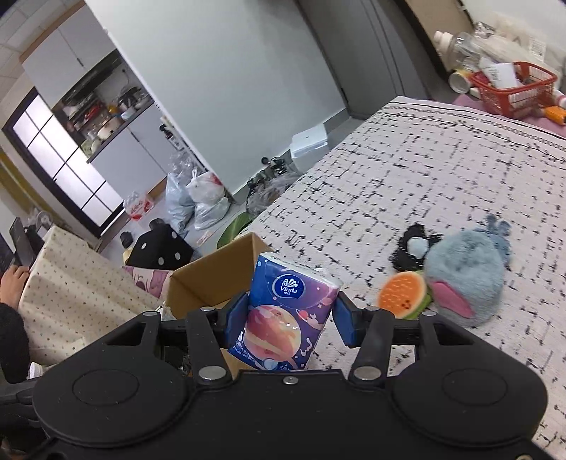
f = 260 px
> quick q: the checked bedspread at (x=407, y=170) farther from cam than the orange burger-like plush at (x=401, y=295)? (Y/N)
Y
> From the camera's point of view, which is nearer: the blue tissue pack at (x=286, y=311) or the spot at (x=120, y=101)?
The blue tissue pack at (x=286, y=311) is in front.
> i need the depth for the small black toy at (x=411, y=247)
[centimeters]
It's roughly 28.5 cm from the lens.
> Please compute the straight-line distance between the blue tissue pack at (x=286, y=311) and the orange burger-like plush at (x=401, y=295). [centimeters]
About 16.5 cm, straight-line.
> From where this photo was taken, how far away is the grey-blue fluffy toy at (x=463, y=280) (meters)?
About 0.189 m from the camera.
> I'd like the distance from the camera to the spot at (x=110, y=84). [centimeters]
I'd say 188.4 cm.
